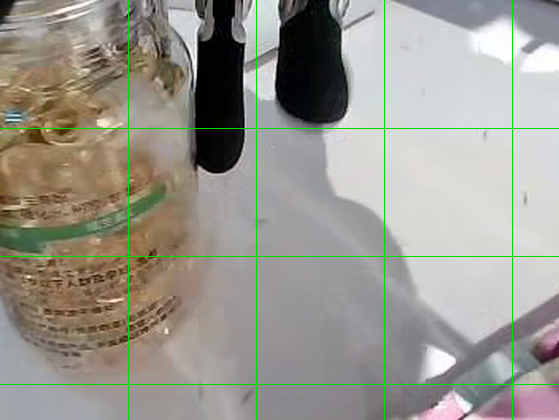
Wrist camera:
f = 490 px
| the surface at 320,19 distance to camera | 11.0 cm |
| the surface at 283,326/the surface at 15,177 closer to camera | The surface at 15,177 |
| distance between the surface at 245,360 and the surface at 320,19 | 8.4 cm |
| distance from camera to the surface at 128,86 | 7.7 cm |
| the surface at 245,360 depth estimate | 12.9 cm |
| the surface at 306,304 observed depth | 13.7 cm |
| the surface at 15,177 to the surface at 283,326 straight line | 8.2 cm |
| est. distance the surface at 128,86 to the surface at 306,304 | 8.1 cm |
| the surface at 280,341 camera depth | 13.1 cm |
